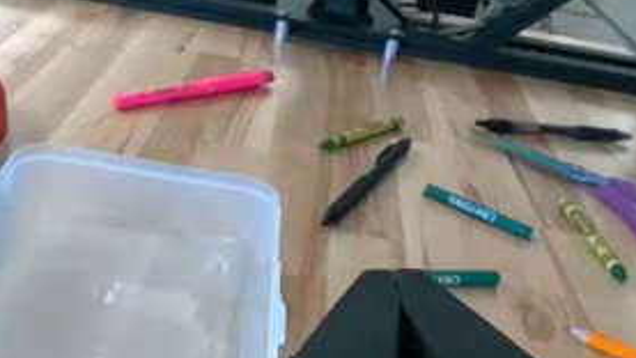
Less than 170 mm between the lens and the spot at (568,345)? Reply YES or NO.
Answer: NO
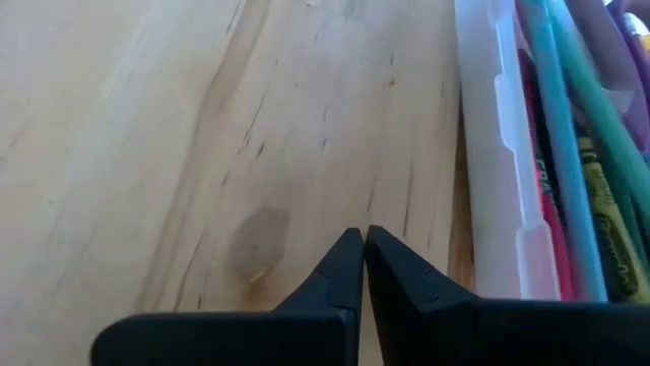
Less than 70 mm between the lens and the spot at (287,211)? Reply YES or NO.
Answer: NO
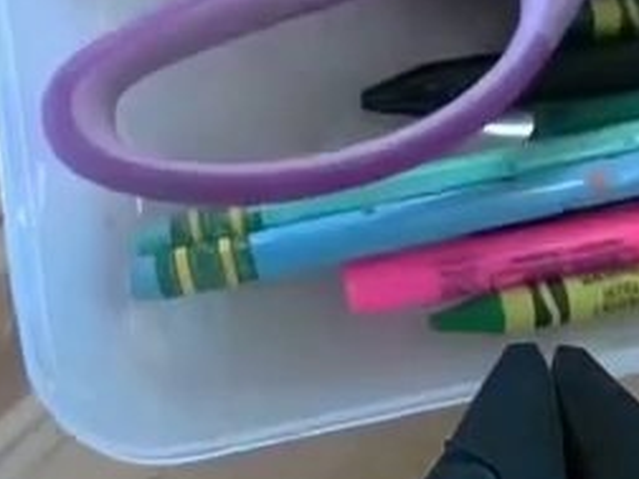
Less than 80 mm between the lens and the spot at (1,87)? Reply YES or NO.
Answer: NO
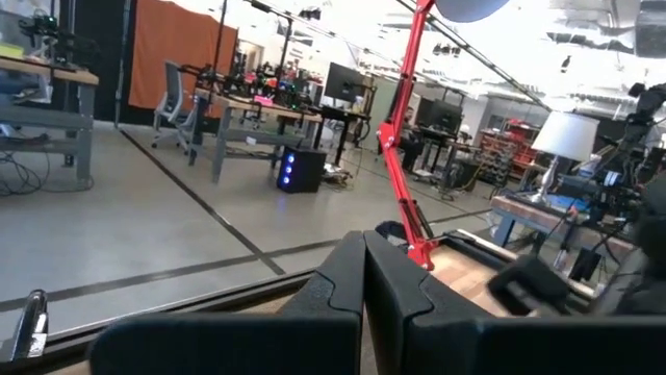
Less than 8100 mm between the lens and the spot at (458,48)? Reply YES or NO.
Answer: YES
